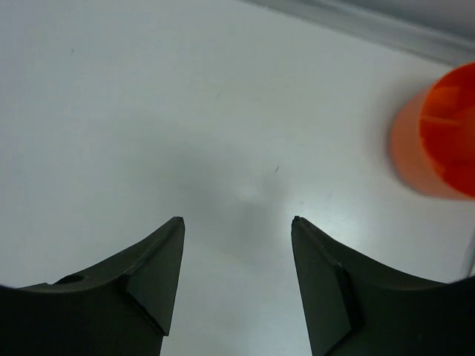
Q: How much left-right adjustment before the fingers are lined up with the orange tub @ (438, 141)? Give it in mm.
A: 230 millimeters to the right
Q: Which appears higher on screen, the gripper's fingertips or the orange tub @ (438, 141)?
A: the orange tub @ (438, 141)
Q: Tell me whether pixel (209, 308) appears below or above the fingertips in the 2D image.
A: below
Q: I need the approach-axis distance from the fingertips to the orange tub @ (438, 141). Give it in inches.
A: about 6.7 inches
